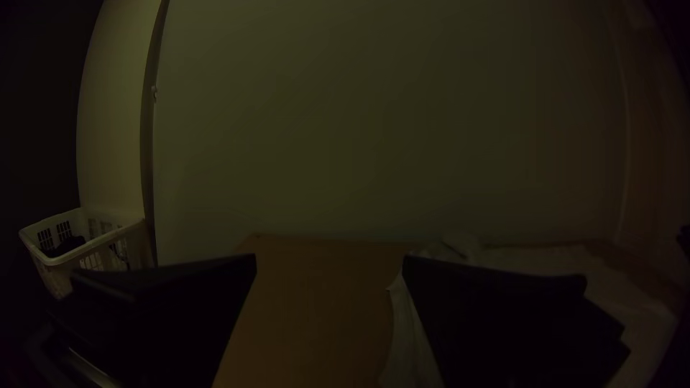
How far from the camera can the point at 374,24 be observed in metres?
0.498

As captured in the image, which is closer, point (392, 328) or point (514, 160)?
point (392, 328)

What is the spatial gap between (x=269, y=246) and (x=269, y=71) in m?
0.418

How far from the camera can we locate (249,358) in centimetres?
21.3

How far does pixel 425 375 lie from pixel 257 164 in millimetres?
550

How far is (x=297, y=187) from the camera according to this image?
591 millimetres

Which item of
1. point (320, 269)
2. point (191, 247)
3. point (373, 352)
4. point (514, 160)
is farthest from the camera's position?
point (191, 247)

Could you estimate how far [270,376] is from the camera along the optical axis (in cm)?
19.1

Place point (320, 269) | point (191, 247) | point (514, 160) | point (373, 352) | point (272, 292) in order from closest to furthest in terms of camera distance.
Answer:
point (373, 352) < point (272, 292) < point (320, 269) < point (514, 160) < point (191, 247)

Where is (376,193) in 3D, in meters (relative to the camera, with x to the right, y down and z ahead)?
(0.112, -0.008, 0.579)

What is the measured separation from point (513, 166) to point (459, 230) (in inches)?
9.27

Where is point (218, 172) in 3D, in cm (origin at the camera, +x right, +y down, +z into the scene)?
(-28.8, -6.3, 60.3)

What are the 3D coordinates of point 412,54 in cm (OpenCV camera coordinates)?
(20.0, -34.6, 50.6)

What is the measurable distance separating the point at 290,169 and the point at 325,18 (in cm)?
39.9

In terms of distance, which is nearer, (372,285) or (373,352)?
(373,352)

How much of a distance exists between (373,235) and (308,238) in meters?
0.157

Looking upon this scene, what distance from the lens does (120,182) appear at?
0.657 m

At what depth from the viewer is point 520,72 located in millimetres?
474

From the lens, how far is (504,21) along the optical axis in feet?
1.461

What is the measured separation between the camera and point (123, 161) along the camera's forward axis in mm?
641

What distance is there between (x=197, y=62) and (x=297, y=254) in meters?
0.588

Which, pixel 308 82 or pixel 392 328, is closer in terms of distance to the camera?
pixel 392 328

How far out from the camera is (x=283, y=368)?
204mm
